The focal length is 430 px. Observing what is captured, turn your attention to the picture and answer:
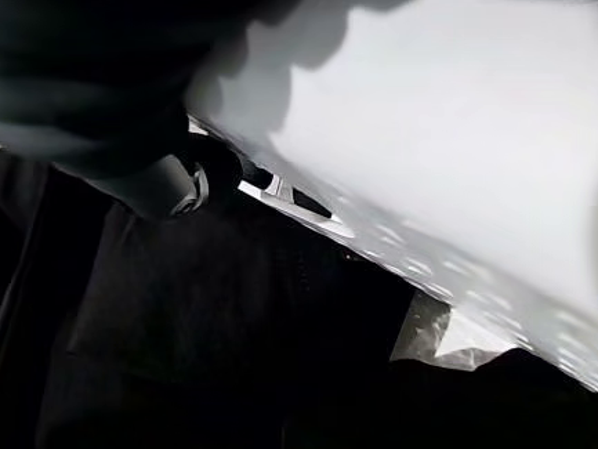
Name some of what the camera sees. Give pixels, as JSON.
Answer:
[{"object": "black cloth", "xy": [178, 362]}]

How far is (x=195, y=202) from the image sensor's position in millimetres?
91

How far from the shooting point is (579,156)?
0.127ft

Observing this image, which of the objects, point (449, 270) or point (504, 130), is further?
point (449, 270)

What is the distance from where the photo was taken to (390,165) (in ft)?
0.169

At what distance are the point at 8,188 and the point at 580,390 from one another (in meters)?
0.207

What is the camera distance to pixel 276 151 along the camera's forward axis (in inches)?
2.72

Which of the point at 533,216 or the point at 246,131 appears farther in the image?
the point at 246,131

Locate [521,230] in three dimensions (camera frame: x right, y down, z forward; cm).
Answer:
(2.3, 0.1, 4.5)

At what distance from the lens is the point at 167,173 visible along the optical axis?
0.076 metres

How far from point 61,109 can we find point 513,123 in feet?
0.169

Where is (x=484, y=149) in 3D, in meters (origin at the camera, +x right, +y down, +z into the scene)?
(0.019, -0.008, 0.043)

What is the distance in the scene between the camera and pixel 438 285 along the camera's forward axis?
3.83 inches

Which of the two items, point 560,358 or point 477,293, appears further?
point 560,358

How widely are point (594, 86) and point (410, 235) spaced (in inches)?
1.14

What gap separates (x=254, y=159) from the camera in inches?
3.43

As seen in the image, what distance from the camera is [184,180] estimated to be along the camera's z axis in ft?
0.268
